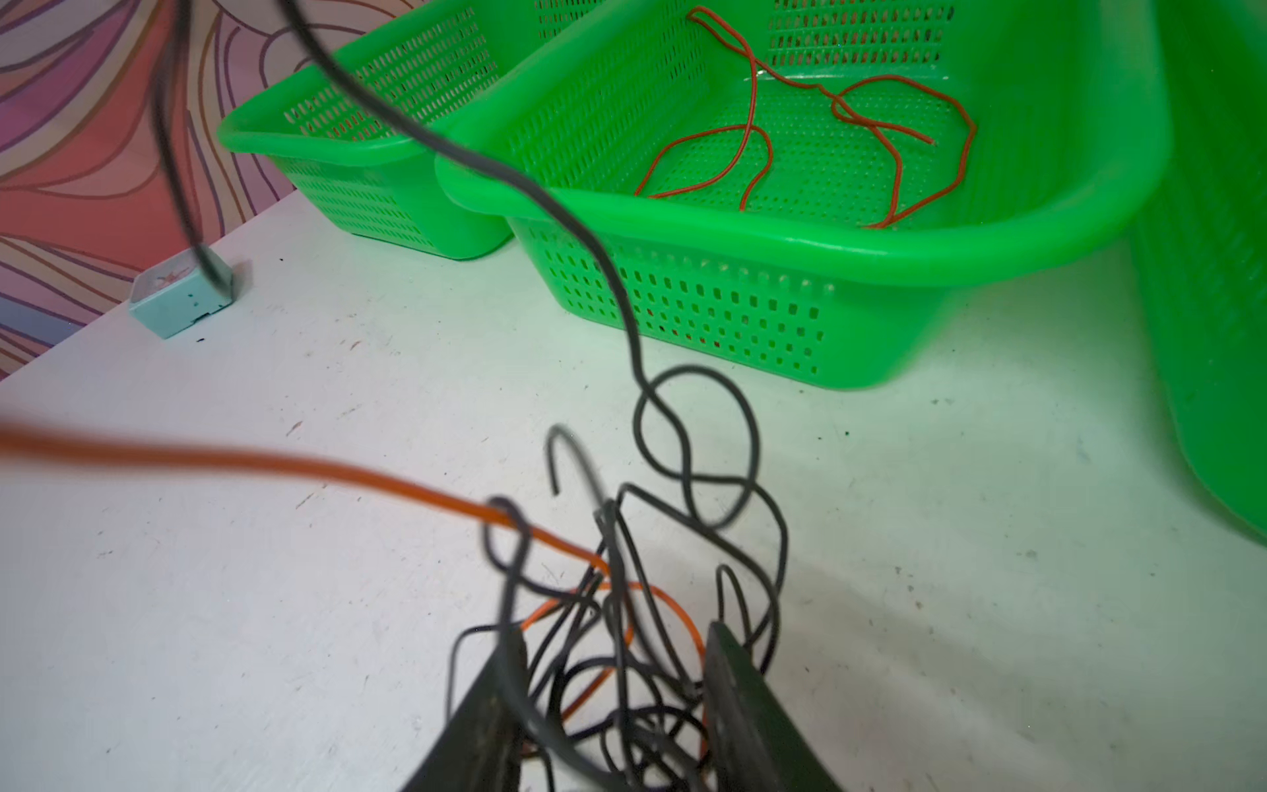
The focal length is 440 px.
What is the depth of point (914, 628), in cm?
14.6
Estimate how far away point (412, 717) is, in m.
0.161
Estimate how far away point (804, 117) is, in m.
0.347
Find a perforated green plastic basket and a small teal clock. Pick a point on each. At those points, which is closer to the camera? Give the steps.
Perforated green plastic basket: at (437, 53), depth ≈ 46.7 cm
Small teal clock: at (173, 292), depth ≈ 34.7 cm
Comparison: 34.7 < 46.7
Closer: small teal clock
